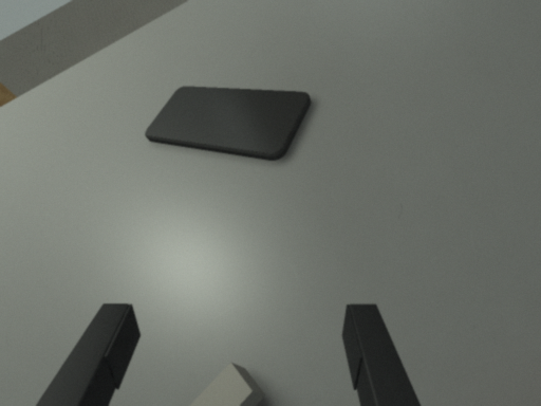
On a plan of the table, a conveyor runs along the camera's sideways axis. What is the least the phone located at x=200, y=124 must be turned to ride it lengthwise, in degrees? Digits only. 25
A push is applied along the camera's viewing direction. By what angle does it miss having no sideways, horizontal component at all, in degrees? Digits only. 38
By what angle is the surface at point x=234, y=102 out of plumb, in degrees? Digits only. 90
